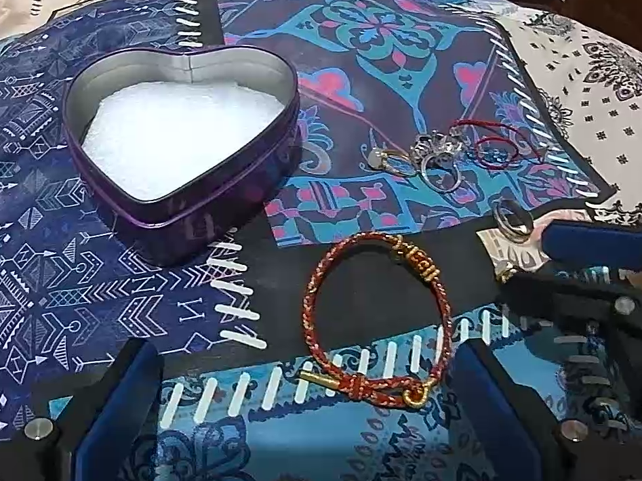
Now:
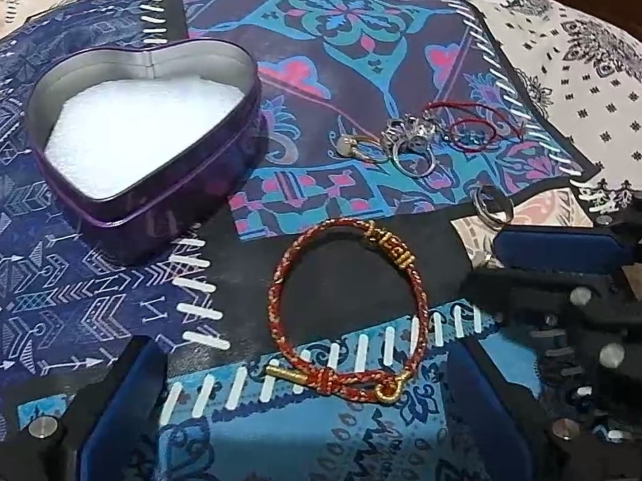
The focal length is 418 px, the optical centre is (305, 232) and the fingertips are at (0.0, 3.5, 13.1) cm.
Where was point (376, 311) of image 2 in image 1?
[404, 320]
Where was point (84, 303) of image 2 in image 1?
[120, 302]
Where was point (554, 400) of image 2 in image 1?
[572, 407]
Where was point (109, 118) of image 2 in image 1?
[145, 120]
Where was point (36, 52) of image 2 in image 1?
[68, 48]
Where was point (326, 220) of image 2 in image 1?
[357, 233]
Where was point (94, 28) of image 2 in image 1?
[128, 27]
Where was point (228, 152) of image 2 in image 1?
[267, 161]
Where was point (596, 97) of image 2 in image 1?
[614, 120]
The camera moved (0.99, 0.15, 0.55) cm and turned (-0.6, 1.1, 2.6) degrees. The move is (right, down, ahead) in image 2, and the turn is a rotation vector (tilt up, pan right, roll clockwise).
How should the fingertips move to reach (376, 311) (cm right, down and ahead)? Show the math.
Match in image 1: (404, 320)
Lens distortion: too large to triangulate
Depth by eye ~ 13.9 cm
Right of the camera = (x - centre x) * depth / focal length = (376 - 305) * 13.9 / 418 = 2.4 cm
Down from the camera = (y - centre y) * depth / focal length = (311 - 232) * 13.9 / 418 = 2.6 cm
Offset = (right, down, depth) - fingertips = (2.4, 2.6, 13.9) - (0.0, 3.5, 13.1) = (2.4, -0.9, 0.8) cm
Would the fingertips close on that exact spot? maybe
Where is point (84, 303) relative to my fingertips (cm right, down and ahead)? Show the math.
Match in image 1: (120, 302)
Lens distortion: too large to triangulate
Depth by eye ~ 12.6 cm
Right of the camera ~ -7.5 cm
Down from the camera ~ 2.4 cm
Offset = (right, down, depth) - fingertips = (-7.5, 2.4, 12.6) - (0.0, 3.5, 13.1) = (-7.5, -1.1, -0.5) cm
Would the fingertips close on that exact spot? no
